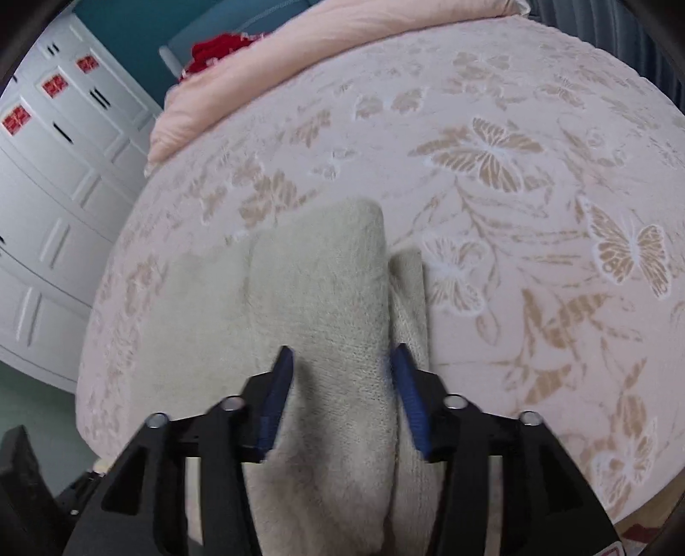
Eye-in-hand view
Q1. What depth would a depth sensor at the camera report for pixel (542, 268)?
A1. 15.2 centimeters.

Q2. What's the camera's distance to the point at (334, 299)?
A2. 12.8 centimeters.

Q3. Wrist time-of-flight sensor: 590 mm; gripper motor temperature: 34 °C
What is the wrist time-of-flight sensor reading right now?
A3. The wrist time-of-flight sensor reads 590 mm.

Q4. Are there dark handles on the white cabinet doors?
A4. Yes, there are.

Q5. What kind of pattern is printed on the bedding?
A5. Butterflies and leafy sprigs

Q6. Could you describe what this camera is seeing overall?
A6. A two-fingered black gripper with blue pads is positioned over a folded beige or light grey piece of fabric lying on a bed. The bed cover is pale pink with a printed design, and a peach-coloured cover is bunched up along the far edge. White cabinets with red decorations stand against a teal wall on the left.

